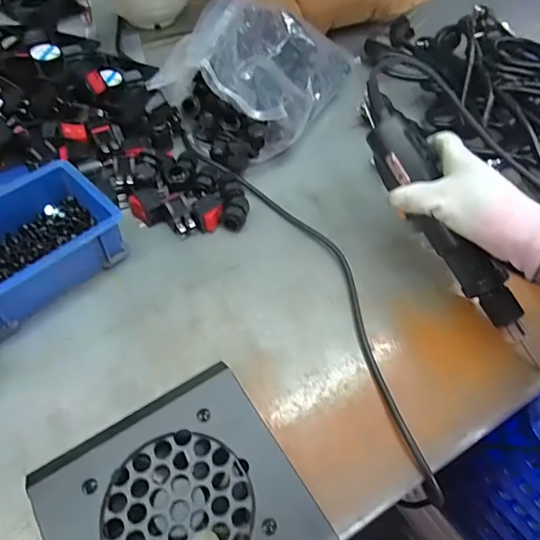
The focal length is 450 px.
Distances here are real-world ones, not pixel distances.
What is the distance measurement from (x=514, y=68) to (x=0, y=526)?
66.6 cm

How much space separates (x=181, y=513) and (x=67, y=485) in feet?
0.248

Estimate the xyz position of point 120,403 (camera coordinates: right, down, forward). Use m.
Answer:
(-0.115, 0.103, 0.349)

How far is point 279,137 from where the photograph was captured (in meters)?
0.478

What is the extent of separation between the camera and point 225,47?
1.469 ft

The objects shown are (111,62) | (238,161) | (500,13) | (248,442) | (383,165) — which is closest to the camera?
(248,442)

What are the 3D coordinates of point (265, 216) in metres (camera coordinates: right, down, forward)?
(-0.004, -0.054, 0.457)

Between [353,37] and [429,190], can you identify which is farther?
[353,37]

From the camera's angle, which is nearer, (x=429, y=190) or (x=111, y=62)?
(x=429, y=190)

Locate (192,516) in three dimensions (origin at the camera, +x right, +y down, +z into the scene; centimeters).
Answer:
(-4.9, 15.5, 28.5)

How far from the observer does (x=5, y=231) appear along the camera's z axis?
0.409 metres

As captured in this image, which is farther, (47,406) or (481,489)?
(481,489)

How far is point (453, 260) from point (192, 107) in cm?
31.7

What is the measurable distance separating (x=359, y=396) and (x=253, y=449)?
100 millimetres

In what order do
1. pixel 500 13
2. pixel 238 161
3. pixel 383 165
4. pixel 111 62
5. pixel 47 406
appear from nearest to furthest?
pixel 47 406
pixel 383 165
pixel 238 161
pixel 111 62
pixel 500 13

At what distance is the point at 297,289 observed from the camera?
1.346ft

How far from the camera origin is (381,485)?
32.6 centimetres

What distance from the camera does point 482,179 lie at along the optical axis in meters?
0.351

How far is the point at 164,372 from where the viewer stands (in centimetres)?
36.4

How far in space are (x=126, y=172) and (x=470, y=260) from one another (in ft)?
1.105

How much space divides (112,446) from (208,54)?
13.74 inches

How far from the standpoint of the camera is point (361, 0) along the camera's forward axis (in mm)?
629

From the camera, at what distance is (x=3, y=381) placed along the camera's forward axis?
14.03 inches
